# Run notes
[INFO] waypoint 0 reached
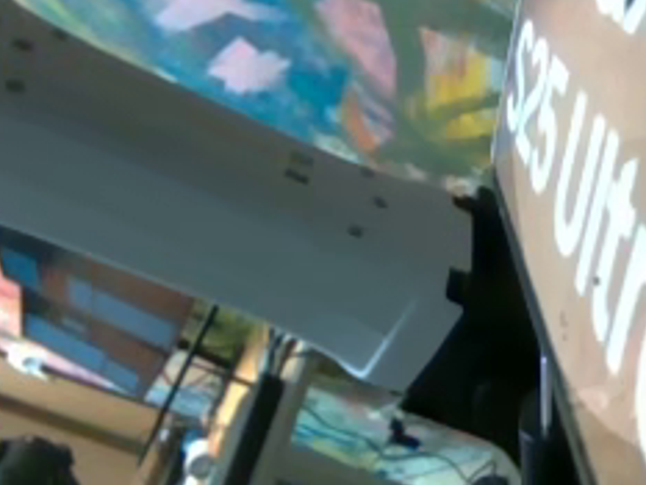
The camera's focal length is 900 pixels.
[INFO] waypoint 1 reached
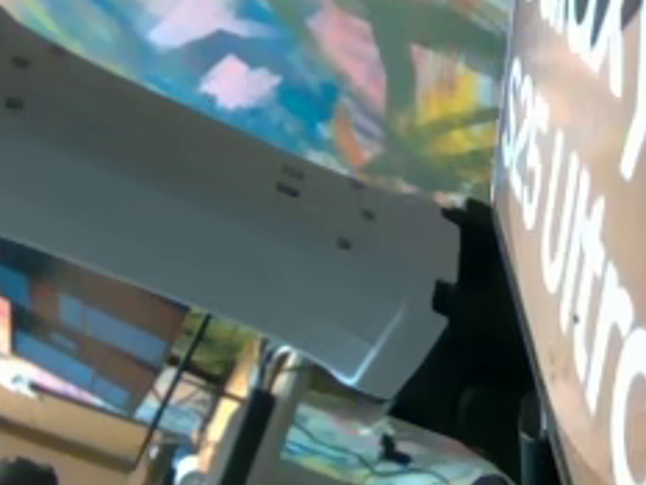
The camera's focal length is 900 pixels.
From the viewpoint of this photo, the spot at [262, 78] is 4 ft away.
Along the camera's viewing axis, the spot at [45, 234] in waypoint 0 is 1 ft out.
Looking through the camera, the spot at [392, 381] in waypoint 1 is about 1 ft away.
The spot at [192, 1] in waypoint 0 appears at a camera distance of 4 ft.
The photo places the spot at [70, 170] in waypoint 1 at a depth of 1 ft.
